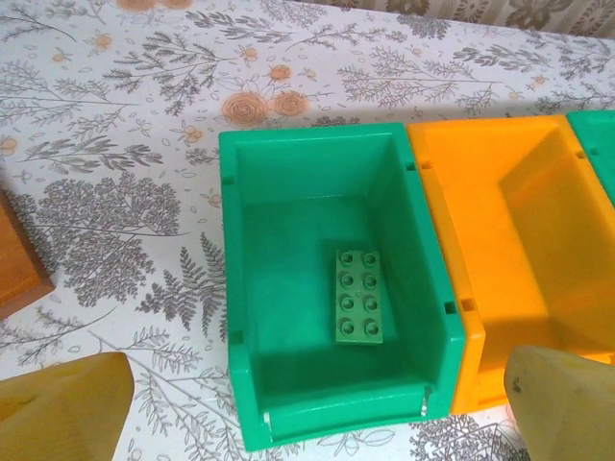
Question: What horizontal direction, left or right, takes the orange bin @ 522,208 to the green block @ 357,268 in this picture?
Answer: left

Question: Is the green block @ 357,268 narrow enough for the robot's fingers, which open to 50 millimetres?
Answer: yes

